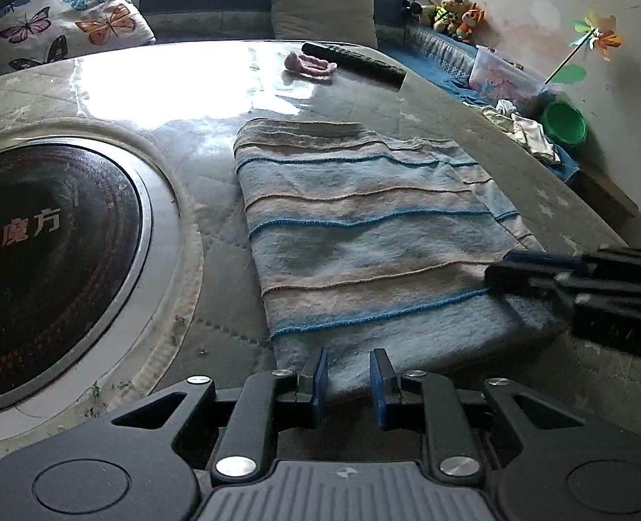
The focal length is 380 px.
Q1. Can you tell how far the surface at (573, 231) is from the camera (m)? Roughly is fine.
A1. about 0.36 m

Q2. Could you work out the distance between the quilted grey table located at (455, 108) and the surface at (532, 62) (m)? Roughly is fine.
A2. about 1.67 m

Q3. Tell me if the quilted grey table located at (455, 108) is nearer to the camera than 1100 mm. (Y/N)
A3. Y

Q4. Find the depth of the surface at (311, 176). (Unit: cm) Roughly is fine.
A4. about 26 cm

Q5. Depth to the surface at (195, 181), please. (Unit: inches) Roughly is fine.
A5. about 10 in

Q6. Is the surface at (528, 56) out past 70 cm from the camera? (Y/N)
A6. Y

